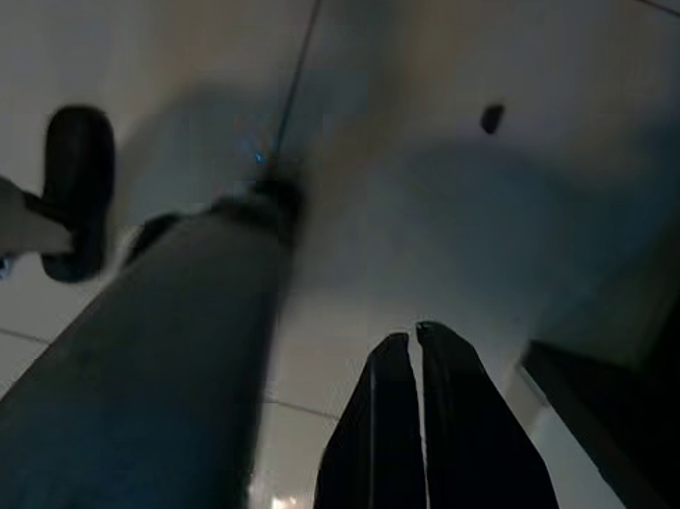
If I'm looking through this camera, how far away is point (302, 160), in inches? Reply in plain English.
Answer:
Along the camera's viewing axis, point (302, 160) is 23.2 in out.
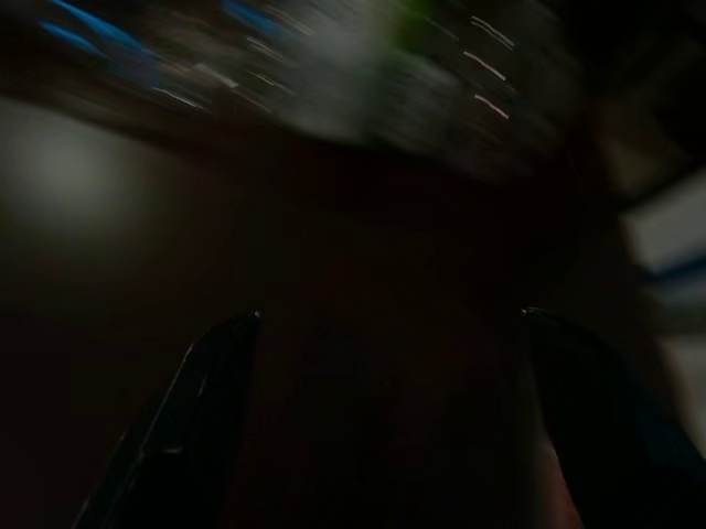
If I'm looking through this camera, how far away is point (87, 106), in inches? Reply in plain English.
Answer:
Along the camera's viewing axis, point (87, 106) is 6.3 in out.
